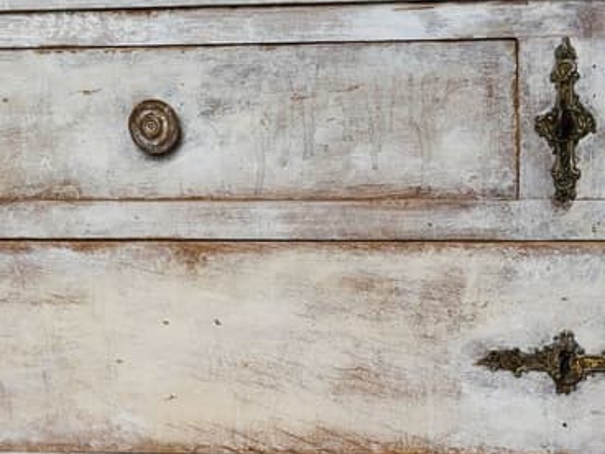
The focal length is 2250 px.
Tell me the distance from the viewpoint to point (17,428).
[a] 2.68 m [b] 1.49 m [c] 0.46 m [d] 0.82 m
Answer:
b
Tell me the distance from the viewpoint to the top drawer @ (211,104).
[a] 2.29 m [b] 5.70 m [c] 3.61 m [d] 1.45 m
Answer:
d
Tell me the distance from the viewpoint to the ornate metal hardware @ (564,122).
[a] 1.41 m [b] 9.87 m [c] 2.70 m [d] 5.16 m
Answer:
a
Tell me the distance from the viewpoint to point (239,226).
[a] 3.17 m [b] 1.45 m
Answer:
b
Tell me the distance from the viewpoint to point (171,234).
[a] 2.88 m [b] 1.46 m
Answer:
b
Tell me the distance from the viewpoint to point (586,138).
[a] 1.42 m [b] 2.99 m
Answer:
a
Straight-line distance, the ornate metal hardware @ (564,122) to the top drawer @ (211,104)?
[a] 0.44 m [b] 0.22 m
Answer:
b
